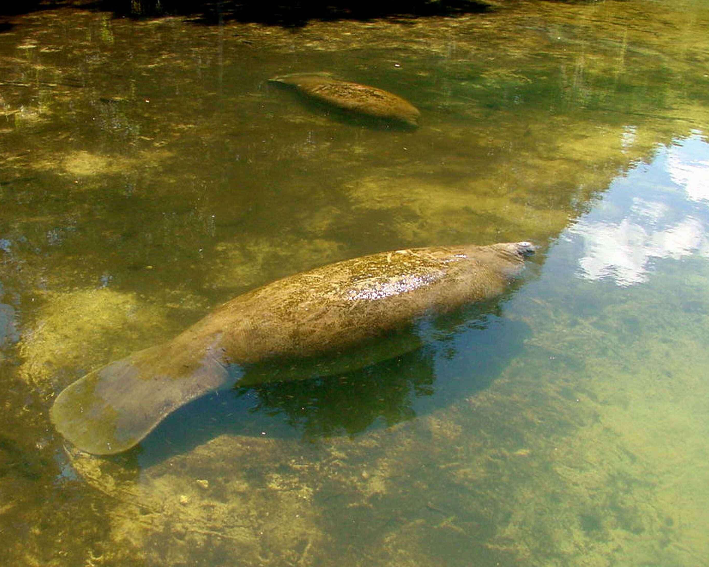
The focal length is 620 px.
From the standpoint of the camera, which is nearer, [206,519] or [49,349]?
[206,519]

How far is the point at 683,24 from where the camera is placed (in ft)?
40.1

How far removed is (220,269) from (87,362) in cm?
111

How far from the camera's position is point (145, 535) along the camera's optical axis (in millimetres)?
2575

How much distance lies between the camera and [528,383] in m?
3.44

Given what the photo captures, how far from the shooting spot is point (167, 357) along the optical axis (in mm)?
3201

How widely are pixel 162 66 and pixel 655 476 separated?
24.3 ft

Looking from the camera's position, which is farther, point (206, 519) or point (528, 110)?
point (528, 110)

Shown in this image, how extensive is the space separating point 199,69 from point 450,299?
575 centimetres

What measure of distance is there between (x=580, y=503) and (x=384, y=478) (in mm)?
885

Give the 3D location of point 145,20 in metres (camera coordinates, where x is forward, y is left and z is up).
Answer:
(10.30, 3.46, 4.37)

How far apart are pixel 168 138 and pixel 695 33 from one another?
10266mm

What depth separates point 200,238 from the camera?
4.53 metres

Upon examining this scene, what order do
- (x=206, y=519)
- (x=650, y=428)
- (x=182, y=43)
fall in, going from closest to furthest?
(x=206, y=519) < (x=650, y=428) < (x=182, y=43)

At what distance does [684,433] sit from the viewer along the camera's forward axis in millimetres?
3178

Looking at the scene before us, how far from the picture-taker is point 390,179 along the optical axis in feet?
18.1

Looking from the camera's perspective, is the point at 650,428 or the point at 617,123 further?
the point at 617,123

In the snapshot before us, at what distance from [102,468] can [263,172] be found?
10.6 ft

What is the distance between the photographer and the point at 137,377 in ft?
10.1

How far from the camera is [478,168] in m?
5.83

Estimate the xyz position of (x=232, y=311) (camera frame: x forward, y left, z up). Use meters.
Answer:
(3.48, 0.69, -0.16)

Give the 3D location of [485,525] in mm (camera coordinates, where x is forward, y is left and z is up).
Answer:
(2684, -565, -1043)

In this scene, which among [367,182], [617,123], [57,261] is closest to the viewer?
[57,261]
